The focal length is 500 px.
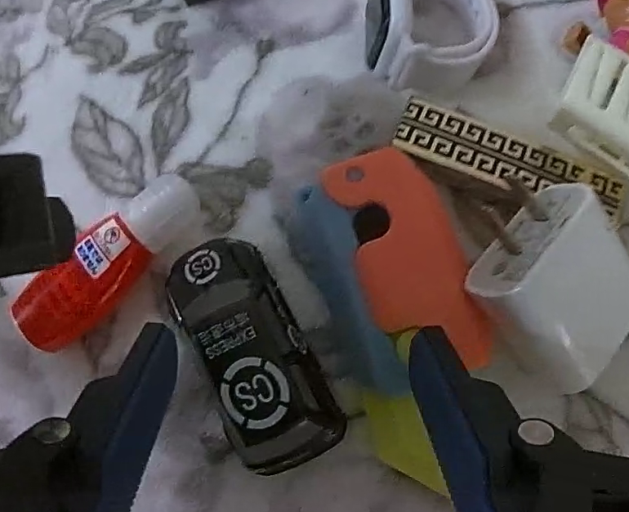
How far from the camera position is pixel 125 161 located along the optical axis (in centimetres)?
17.9

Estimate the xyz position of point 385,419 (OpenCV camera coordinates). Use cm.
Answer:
(2.0, 4.6, 13.5)

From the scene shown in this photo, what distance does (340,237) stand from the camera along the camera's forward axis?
5.59 inches

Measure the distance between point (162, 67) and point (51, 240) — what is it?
5.45 inches

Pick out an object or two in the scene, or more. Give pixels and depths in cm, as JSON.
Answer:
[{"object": "white charger", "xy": [557, 279], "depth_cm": 11.0}, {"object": "black toy car", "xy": [251, 351], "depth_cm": 12.8}, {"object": "yellow block", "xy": [403, 433], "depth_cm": 13.2}, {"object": "orange case", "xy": [403, 245], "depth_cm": 13.7}, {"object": "patterned gold-black box", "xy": [508, 148], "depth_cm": 14.7}, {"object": "blue case", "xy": [327, 279], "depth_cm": 14.5}]

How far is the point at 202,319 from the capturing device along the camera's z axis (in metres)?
0.14

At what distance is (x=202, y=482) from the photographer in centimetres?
14.3

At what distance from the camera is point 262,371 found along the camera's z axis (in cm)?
12.6

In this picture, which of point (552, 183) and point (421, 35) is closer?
point (552, 183)

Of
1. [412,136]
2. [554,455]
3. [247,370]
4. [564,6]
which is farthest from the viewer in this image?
[564,6]

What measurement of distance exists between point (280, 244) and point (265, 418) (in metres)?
0.06

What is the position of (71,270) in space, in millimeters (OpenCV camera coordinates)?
(-77, 6, 148)

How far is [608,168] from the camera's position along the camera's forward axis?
0.453 ft

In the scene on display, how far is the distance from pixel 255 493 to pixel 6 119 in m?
0.19

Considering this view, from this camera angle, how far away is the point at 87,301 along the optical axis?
0.484ft

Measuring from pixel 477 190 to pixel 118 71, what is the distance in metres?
0.15

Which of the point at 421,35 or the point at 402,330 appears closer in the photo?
the point at 402,330

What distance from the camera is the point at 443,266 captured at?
0.13 m
